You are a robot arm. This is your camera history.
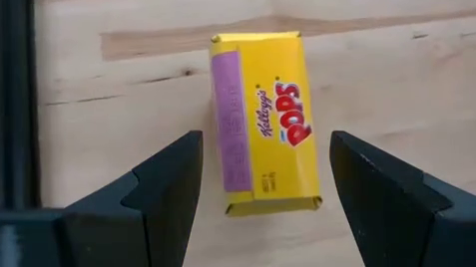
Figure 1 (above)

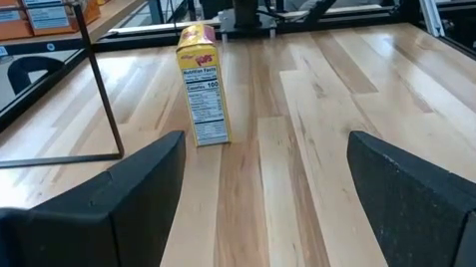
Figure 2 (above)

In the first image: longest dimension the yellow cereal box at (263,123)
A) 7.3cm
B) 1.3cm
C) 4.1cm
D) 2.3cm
A) 7.3cm

